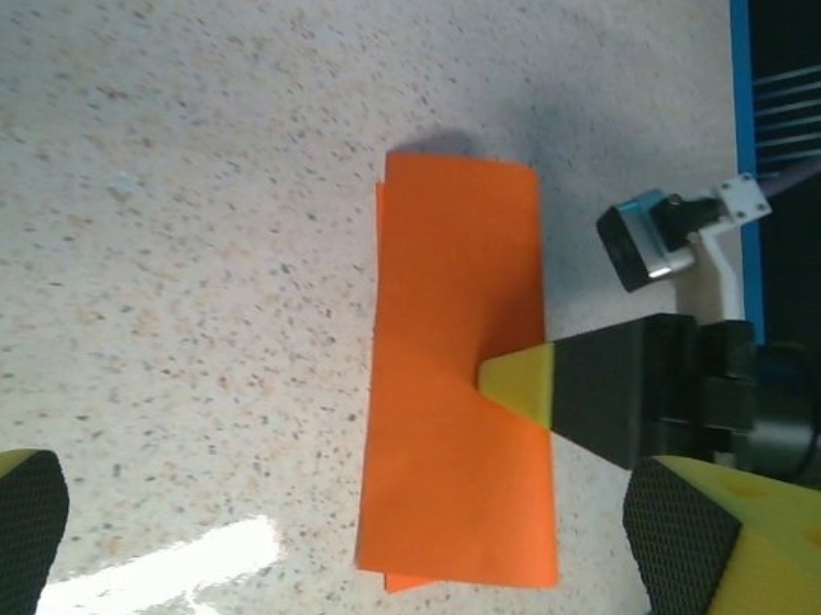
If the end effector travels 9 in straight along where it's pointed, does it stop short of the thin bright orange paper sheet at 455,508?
no

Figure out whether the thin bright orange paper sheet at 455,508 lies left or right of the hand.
Hmm, right.

